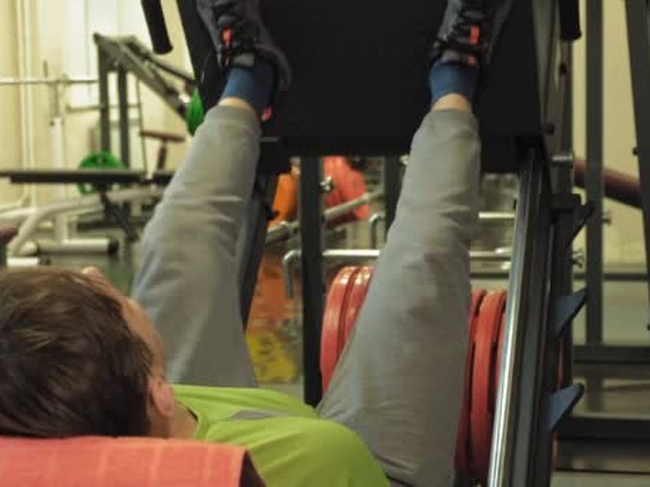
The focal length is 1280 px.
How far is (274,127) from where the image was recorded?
2561mm

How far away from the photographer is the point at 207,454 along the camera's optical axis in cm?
100

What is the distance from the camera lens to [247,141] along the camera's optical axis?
2.12 m

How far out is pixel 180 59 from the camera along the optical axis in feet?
30.5

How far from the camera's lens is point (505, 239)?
22.5 feet

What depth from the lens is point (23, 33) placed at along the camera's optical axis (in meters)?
7.70

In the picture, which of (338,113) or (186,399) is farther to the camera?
(338,113)

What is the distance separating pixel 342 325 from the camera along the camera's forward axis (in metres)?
2.64

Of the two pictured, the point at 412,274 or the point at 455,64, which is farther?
the point at 455,64

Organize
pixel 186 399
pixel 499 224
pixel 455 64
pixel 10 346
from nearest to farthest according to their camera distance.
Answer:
pixel 10 346
pixel 186 399
pixel 455 64
pixel 499 224

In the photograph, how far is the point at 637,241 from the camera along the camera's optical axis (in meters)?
6.23

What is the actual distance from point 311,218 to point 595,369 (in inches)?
42.7

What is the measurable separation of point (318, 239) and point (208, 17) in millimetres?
1360

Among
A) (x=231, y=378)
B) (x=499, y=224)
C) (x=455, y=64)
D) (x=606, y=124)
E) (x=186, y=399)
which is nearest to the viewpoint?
(x=186, y=399)

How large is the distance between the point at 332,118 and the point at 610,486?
1.12m

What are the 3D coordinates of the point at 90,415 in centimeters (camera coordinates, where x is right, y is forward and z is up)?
(-20, 109, -15)

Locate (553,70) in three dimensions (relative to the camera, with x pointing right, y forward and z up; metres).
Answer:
(0.45, 2.52, 0.34)

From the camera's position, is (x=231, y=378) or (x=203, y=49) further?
(x=203, y=49)

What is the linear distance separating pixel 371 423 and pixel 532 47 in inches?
37.6

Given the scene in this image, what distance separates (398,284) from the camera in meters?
1.76

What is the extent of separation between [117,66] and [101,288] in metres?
6.40

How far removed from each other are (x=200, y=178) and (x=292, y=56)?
1.76ft

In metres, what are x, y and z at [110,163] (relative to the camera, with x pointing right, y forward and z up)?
(-1.27, 7.54, 0.48)
